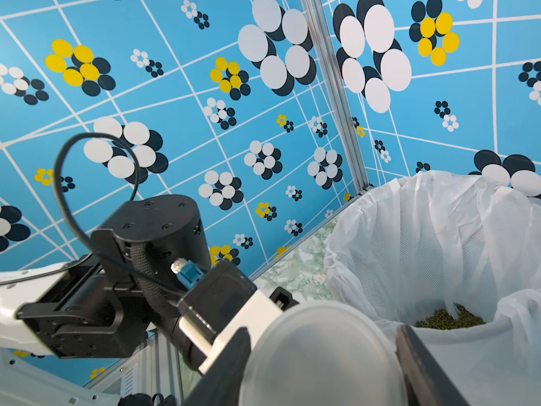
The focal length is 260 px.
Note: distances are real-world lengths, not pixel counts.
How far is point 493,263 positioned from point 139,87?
71.4cm

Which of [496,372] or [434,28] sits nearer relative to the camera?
[496,372]

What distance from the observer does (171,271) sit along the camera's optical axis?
0.206m

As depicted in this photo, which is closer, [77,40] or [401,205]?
[401,205]

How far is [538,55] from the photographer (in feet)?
1.055

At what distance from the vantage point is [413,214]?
0.364 m

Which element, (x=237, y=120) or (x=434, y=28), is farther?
(x=237, y=120)

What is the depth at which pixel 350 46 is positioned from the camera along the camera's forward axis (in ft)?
2.090

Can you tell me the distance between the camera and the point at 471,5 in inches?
14.46

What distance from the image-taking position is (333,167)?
2.796 ft

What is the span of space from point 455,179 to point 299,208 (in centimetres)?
55.8

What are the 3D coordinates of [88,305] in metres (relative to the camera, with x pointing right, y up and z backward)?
(-0.146, -0.078, -0.241)

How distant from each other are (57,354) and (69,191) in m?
0.432

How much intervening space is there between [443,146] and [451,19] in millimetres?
248

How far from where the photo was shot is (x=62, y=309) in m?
0.242

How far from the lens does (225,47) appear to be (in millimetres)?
627

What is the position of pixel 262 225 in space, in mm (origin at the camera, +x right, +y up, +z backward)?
(-15, -63, -806)

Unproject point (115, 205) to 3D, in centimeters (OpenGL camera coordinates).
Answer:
(-34.0, -0.3, -64.2)

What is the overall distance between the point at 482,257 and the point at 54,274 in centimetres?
50.6

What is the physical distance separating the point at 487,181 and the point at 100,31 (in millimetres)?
707

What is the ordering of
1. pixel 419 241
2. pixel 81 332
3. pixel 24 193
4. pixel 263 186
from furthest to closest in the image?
pixel 263 186 > pixel 24 193 > pixel 419 241 > pixel 81 332

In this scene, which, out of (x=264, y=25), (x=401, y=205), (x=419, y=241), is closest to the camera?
(x=401, y=205)

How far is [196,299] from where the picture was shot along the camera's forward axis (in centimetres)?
12.9
